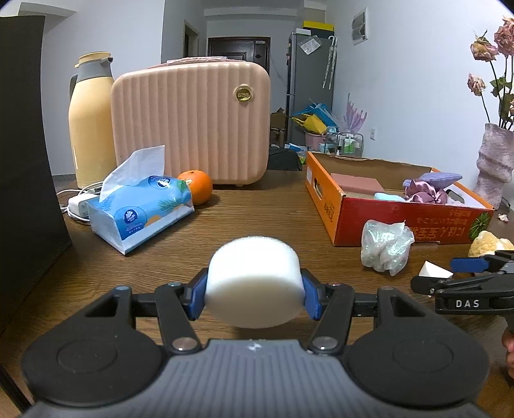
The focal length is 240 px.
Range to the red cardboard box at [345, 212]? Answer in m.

Looks like 0.273 metres.

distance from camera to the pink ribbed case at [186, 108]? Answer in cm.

I'd estimate 37.6 centimetres.

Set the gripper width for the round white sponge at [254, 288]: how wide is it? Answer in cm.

Maybe 5.0 centimetres.

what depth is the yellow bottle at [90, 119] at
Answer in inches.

15.0 inches from the camera.

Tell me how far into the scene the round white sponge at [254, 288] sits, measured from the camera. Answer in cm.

Around 11.8 centimetres.

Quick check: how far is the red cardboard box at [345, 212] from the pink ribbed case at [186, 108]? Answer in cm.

approx 30.9 centimetres

